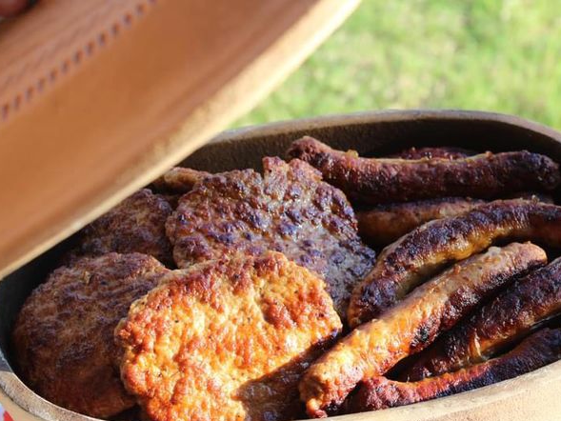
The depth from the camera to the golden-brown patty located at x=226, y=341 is 20 inches.
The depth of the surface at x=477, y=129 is 26 inches.
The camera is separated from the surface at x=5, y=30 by 15 inches.
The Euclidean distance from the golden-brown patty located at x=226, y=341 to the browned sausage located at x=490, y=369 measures 4 inches.
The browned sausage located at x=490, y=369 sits 20 inches from the camera.
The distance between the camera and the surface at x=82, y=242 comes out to 23 inches.
